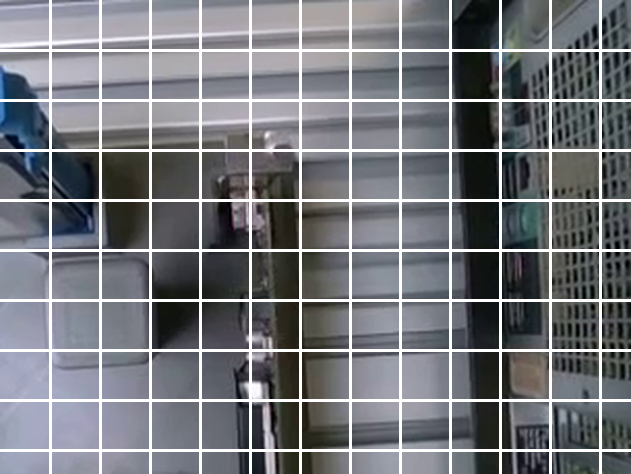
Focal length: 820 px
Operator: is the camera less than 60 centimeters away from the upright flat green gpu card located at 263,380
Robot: Yes
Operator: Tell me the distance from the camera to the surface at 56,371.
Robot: 34.2 centimeters
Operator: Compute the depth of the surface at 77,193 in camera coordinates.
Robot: 29.1 centimeters
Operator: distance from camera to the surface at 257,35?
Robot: 37.6 centimeters
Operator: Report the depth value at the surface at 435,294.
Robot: 37.0 centimeters
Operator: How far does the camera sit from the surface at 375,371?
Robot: 36.3 centimeters
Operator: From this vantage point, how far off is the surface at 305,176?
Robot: 37.1 centimeters
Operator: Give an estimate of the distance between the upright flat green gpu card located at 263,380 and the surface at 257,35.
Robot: 16.7 centimeters
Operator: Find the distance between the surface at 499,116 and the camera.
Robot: 34.7 centimeters
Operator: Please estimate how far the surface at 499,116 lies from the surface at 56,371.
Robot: 21.3 centimeters
